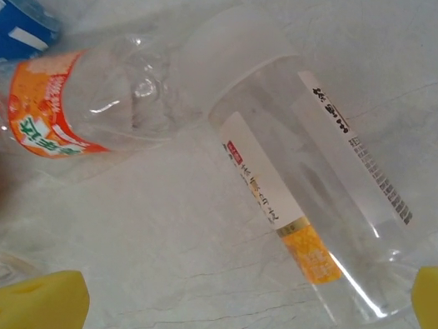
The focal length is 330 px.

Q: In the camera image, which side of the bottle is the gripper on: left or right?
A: Left.
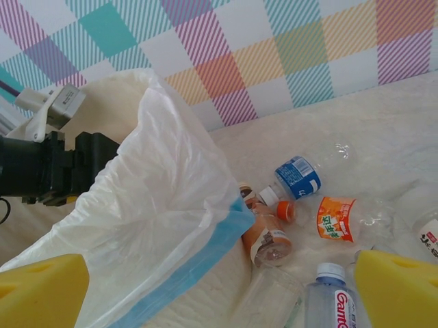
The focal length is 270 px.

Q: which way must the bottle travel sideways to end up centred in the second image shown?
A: Left.
